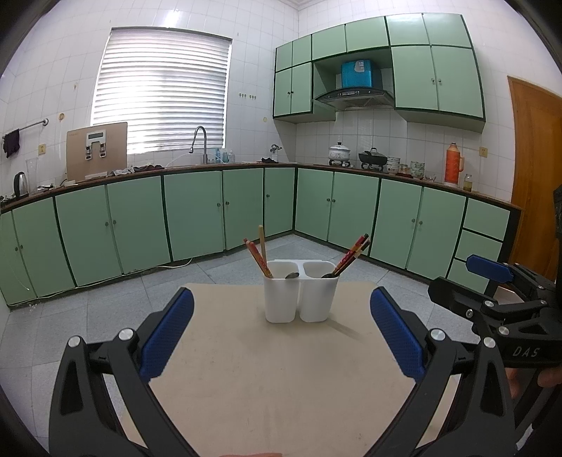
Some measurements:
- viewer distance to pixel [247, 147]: 2.4m
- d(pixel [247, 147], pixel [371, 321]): 2.3m
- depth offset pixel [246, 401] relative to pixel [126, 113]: -1.1m
